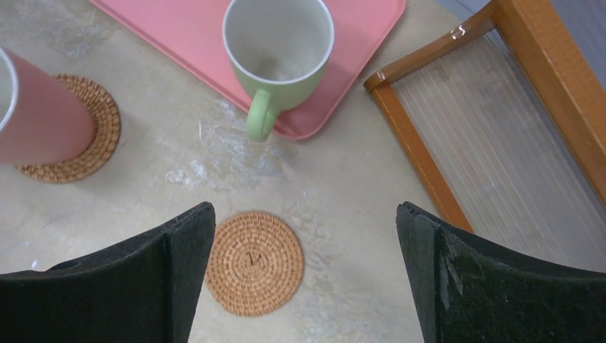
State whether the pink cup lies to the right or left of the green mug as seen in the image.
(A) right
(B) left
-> B
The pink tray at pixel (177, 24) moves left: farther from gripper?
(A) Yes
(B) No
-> A
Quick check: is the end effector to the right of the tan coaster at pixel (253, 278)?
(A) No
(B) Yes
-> B
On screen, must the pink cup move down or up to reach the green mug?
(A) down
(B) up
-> B
